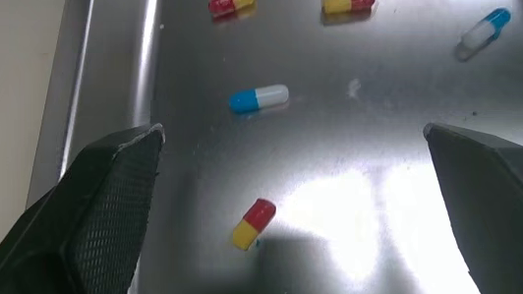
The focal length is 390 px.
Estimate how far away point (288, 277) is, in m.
0.122
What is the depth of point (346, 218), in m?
0.127
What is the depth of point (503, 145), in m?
0.075
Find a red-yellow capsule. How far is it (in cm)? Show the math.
Position in the image: (252, 224)
Opposite edges: (236, 246), (269, 201)
Size in pixels = √((269 − 236)² + (246 − 201)²) = 56 px
Real size ≈ 1.8 cm
Depth = focal length × real size ÷ size in pixels = 390 × 1.8 ÷ 56 = 12.5 cm
